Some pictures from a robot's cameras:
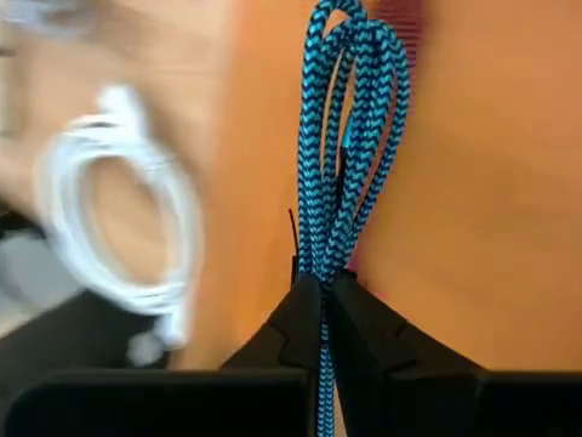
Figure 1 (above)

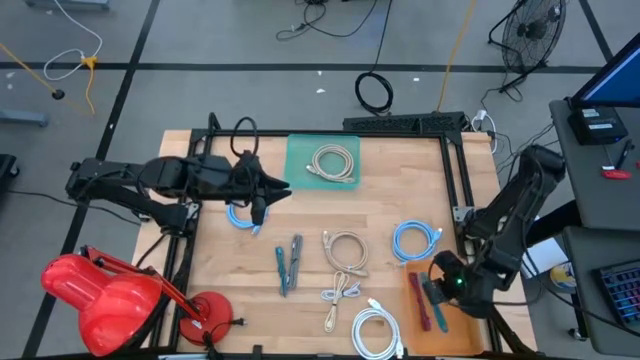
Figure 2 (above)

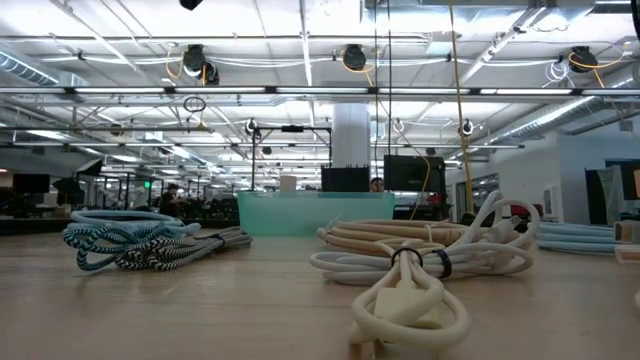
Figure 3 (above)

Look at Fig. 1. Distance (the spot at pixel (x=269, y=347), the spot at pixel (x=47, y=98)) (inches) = 11.0
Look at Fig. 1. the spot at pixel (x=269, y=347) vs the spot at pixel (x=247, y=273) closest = spot at pixel (x=269, y=347)
